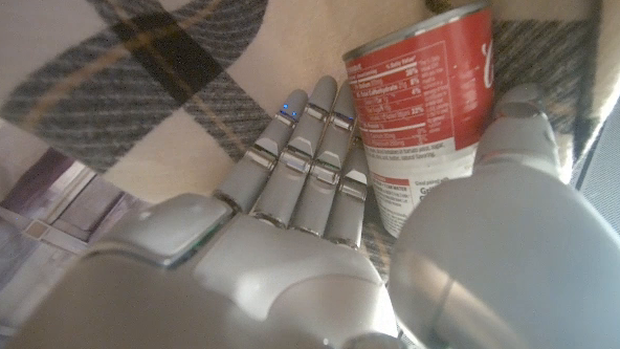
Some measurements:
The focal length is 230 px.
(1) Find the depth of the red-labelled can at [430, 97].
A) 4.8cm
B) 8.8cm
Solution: B
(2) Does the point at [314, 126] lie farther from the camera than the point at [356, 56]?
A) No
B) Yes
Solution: B
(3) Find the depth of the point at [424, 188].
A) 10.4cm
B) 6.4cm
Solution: A
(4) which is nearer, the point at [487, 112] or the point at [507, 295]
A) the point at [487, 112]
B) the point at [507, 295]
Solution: B
